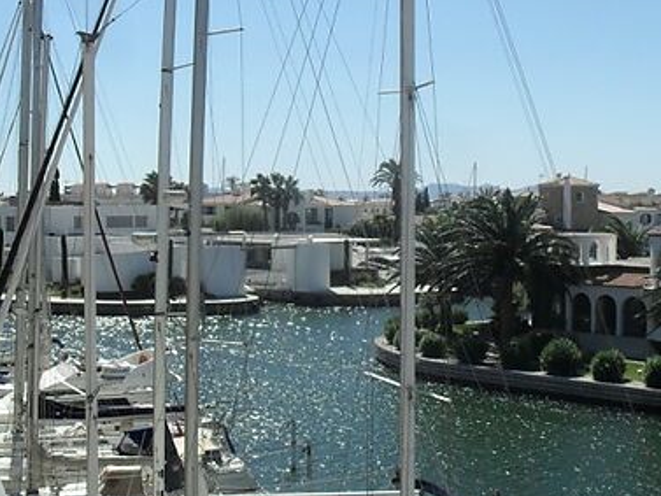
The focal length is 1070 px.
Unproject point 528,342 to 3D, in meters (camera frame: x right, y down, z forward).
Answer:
(6.66, 3.18, 35.98)

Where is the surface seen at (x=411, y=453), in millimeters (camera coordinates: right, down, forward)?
(734, 1861, 9783)

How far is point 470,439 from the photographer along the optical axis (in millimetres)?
28457

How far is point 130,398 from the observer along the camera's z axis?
26794 mm

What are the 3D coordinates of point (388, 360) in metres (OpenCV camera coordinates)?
(2.17, 4.20, 40.26)

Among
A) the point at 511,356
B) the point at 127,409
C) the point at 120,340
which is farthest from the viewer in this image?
the point at 120,340

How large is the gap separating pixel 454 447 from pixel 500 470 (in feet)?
7.99

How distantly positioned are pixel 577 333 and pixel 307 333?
1530cm

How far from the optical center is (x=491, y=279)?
37996 mm

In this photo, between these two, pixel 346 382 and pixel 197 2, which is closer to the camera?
pixel 197 2

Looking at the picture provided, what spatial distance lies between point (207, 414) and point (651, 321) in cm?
1563

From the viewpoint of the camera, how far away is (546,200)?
73.1 metres

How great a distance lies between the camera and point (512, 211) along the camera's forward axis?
1488 inches

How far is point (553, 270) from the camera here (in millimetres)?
38180

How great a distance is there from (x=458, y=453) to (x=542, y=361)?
8474 mm

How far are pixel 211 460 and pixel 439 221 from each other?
22.0 meters

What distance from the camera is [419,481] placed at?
16.4 meters

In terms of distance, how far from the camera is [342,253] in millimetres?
71308

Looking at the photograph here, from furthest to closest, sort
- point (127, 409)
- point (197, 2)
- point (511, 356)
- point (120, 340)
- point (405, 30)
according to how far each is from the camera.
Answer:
point (120, 340)
point (511, 356)
point (127, 409)
point (197, 2)
point (405, 30)

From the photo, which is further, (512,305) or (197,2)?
(512,305)

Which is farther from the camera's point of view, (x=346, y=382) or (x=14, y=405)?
(x=346, y=382)

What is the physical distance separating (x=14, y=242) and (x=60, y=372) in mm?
20147

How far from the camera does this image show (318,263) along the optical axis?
2593 inches
